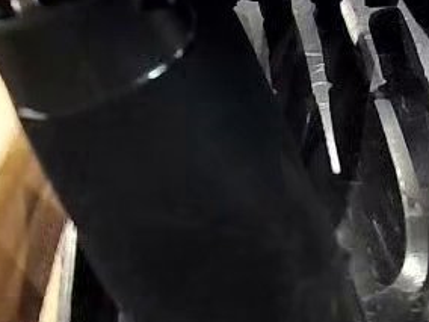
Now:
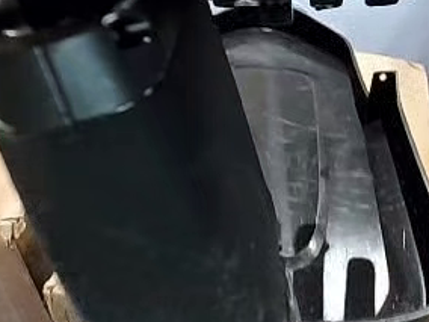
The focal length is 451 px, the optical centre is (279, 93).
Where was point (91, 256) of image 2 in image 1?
on the gripper
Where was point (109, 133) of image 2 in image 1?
on the gripper
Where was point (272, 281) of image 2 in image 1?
on the gripper
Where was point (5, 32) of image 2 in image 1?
on the gripper
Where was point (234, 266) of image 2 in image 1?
on the gripper
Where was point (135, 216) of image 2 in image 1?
on the gripper
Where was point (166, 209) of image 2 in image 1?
on the gripper
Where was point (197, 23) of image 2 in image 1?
on the gripper
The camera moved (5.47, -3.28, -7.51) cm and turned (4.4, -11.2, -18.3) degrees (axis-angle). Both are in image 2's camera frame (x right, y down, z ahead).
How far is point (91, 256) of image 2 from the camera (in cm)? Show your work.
Match in image 1: it moves with the camera, so can't triangulate
Depth ≈ 6.0 cm
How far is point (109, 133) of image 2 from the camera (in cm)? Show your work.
Match in image 1: it moves with the camera, so can't triangulate
Depth ≈ 5.3 cm
